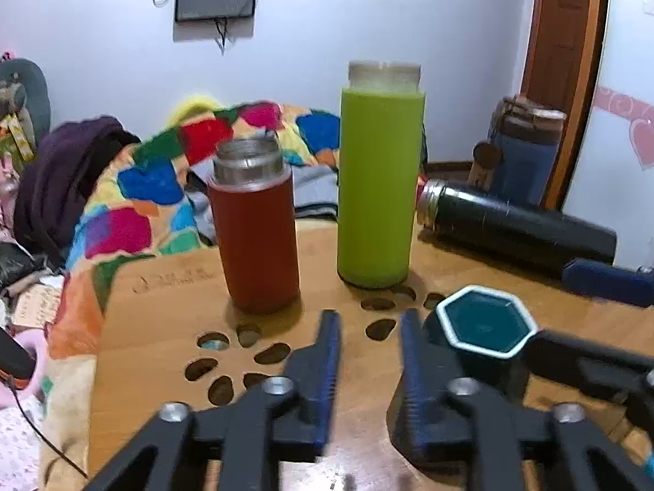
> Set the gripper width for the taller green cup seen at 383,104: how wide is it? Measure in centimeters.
I'd put it at 6 centimeters.
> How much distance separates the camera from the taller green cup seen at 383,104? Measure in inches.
The depth is 9 inches.
